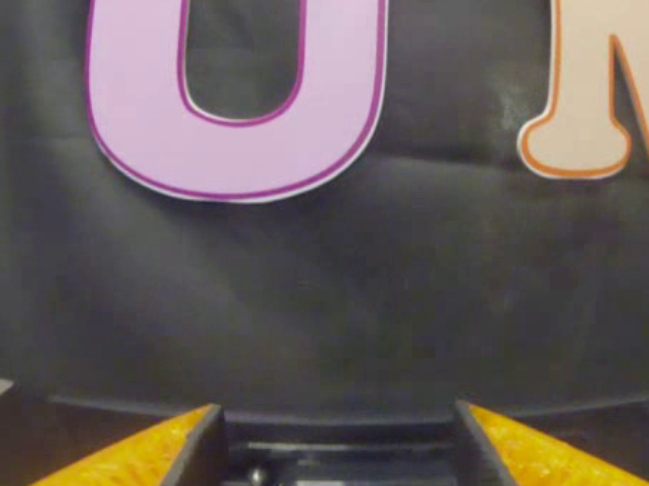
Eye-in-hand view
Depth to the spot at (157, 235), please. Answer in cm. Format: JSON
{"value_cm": 40.6}

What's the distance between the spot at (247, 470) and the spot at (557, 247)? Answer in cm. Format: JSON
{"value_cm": 31.2}

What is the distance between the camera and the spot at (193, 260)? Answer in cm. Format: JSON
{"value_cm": 40.8}

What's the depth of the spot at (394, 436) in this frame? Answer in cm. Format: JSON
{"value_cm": 19.3}

